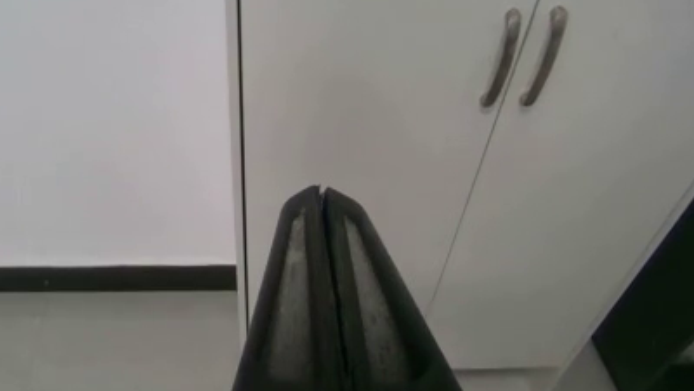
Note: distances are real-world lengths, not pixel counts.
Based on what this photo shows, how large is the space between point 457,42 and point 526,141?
146mm

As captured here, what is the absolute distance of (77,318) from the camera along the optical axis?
3.305 feet

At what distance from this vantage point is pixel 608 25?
0.523 m

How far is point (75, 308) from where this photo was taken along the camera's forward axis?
1.023m

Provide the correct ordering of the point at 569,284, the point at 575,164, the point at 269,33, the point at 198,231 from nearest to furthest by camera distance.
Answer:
the point at 269,33 < the point at 575,164 < the point at 569,284 < the point at 198,231

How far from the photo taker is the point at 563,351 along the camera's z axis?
891 millimetres

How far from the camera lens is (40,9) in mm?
704

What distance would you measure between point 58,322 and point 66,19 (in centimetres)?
57.0

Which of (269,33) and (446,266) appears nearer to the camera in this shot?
(269,33)

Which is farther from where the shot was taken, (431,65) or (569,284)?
(569,284)

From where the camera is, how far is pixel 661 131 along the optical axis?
2.022ft

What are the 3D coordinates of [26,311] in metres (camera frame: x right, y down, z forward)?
(-0.607, 0.219, 1.003)

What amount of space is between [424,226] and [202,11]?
0.395 meters

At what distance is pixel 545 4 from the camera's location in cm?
49.8

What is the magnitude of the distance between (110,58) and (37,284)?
1.703 ft

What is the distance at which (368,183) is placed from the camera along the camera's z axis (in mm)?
597

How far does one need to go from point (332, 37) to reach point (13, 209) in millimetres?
718

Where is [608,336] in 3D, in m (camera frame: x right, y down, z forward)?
(0.461, 0.253, 1.068)

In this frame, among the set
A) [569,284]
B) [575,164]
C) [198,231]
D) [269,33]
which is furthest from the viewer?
[198,231]

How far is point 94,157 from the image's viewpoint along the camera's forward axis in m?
0.861

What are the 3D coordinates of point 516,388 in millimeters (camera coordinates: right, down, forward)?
(290, 335, 1013)

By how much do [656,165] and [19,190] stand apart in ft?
2.934

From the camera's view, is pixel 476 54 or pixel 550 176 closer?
pixel 476 54
